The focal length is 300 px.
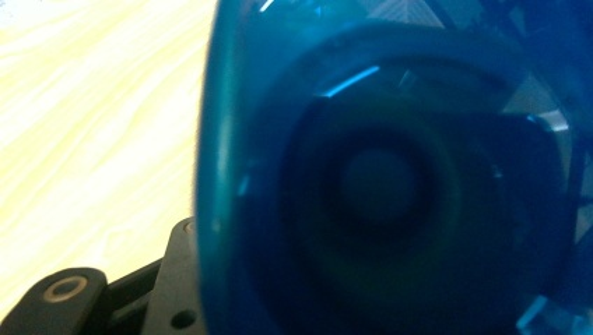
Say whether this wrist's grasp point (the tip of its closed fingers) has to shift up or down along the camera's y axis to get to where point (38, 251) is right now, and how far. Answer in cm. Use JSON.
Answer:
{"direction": "down", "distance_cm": 4.5}

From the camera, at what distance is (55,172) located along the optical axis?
199mm

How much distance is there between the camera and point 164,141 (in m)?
0.20

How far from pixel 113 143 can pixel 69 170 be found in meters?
0.03

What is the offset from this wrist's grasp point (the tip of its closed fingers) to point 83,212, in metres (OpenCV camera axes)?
(-0.145, 0.021, 0.078)

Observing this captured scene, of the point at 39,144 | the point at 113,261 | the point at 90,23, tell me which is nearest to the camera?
the point at 113,261

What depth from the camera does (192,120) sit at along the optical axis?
20.4 cm

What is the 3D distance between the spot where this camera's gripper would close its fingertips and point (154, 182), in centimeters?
12.9

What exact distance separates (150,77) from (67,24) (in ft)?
0.28

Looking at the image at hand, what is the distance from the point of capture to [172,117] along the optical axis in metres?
0.20

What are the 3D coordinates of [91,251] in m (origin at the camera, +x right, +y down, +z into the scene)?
(-0.126, 0.052, 0.185)

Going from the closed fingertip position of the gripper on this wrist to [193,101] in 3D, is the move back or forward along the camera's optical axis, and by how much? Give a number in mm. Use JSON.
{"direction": "forward", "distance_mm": 94}

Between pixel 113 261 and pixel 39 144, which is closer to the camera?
pixel 113 261

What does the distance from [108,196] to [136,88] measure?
7.7cm

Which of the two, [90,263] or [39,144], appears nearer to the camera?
[90,263]

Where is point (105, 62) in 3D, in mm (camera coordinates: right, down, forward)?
(-139, -77, 219)

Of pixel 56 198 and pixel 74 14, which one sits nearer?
pixel 56 198

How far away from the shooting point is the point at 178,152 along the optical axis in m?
0.20

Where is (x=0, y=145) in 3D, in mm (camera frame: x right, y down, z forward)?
(-201, -15, 205)

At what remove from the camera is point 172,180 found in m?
0.19

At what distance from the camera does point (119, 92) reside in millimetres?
212

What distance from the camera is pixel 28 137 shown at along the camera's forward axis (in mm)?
206

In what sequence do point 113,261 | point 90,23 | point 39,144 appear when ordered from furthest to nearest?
1. point 90,23
2. point 39,144
3. point 113,261

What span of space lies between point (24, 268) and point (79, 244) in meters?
0.03

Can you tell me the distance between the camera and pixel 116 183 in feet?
0.64

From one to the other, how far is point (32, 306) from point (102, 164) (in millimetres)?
171

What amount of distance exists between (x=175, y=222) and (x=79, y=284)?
135mm
